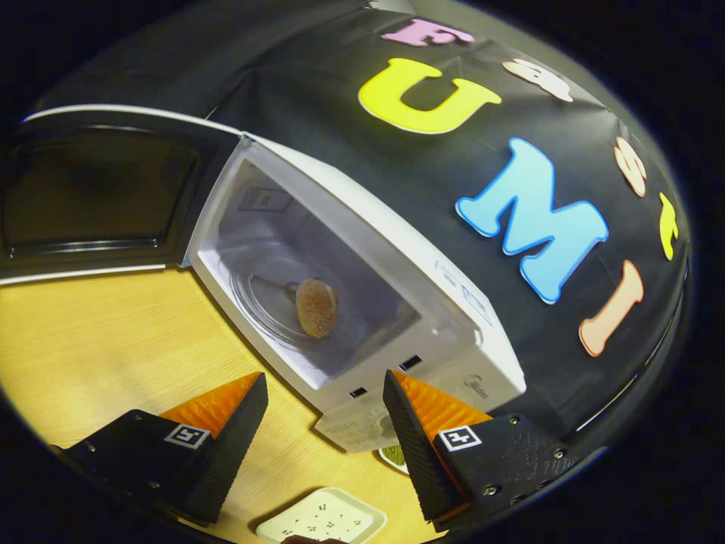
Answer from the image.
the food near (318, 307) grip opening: 2.5 in
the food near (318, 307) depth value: 13.9 in
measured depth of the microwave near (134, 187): 7.1 in
